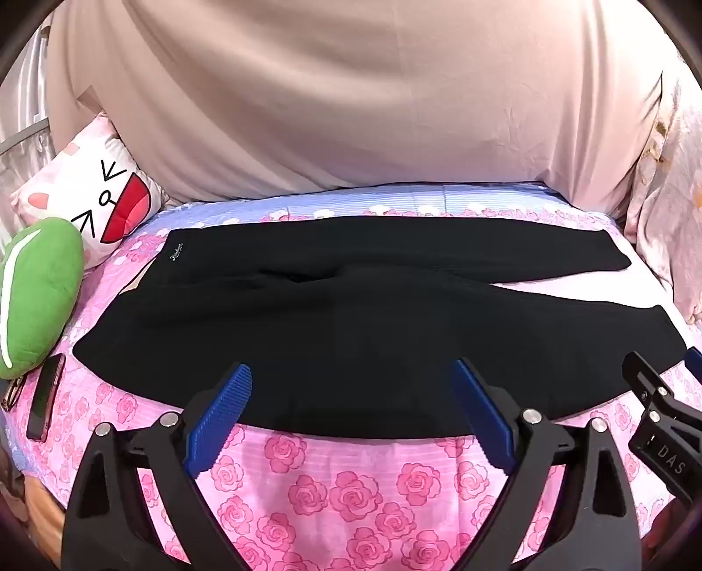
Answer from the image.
depth at point (330, 325) = 27 centimeters
point (167, 290) depth (from camera) = 33 centimeters
nearer item, point (420, 423) vs point (152, 106) = point (420, 423)
point (458, 68) ↔ point (167, 290) distance = 56 centimeters
point (230, 394) camera distance = 9 centimeters
